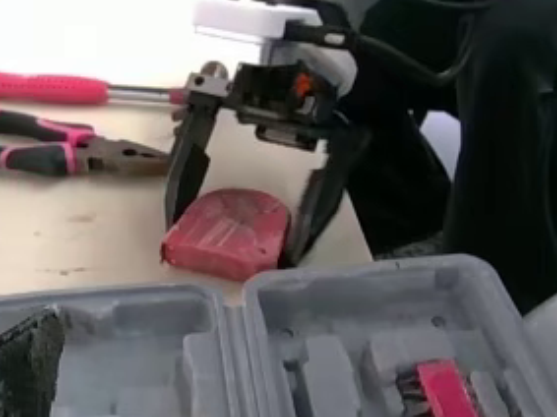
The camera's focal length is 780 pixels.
Query: Which is at a greater distance from the camera, point (x=40, y=357) or point (x=372, y=325)?
Result: Farther: point (x=372, y=325)
Query: Is distance camera to point (x=26, y=374) smaller than 21 cm? Answer yes or no.
Result: Yes.
Query: Calculate the distance from point (x=26, y=374) to point (x=372, y=325). (in centimeters)
Result: It comes to 26.5 cm.
Query: Give the depth of point (x=294, y=416) relative to the camera. (in centimeters)
Result: Maybe 28.8 cm.
